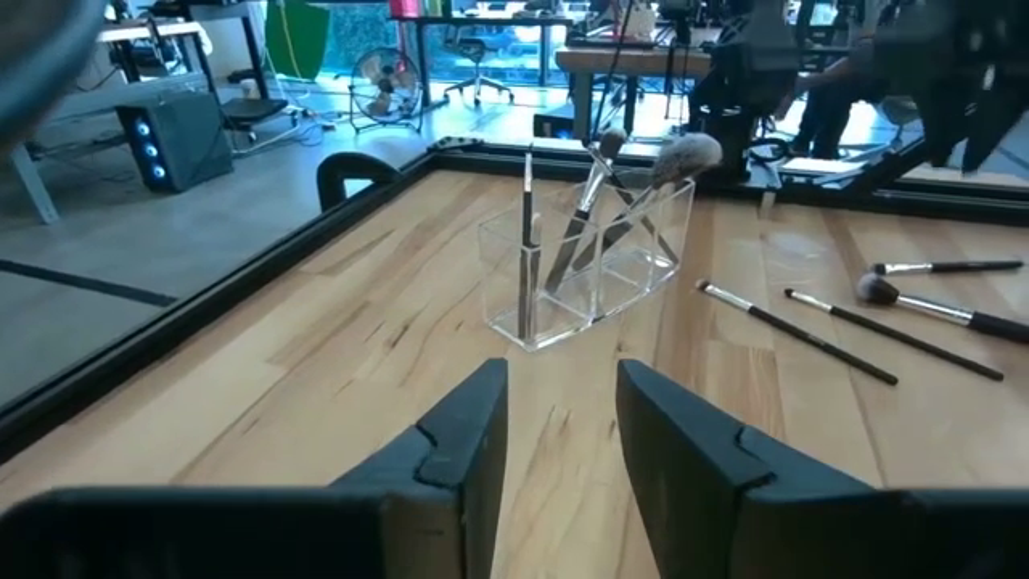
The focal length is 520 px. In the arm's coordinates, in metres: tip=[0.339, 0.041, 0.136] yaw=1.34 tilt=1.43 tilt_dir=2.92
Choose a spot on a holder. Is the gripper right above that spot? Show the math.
Holder: at (595, 258)
Spot straight below the gripper: below the picture
Offset right in the picture ≈ 0.042 m
Offset up in the picture ≈ 0.267 m
Picture right, in the arm's axes = (cos(yaw), sin(yaw)) = (cos(1.34), sin(1.34)) = (0.229, 0.973)
Picture up, in the arm's axes = (-sin(yaw), cos(yaw)) = (-0.973, 0.229)
Move = offset right · picture right + offset up · picture up = 0.042 · (0.229, 0.973) + 0.267 · (-0.973, 0.229) = (-0.250, 0.102) m
New position = tip + move = (0.339, 0.041) + (-0.250, 0.102) = (0.089, 0.143) m
Distance to move = √((-0.250)² + 0.102²) = 0.270 m
Lined up (within 0.02 m)? 0.270 ≥ 0.02, so no
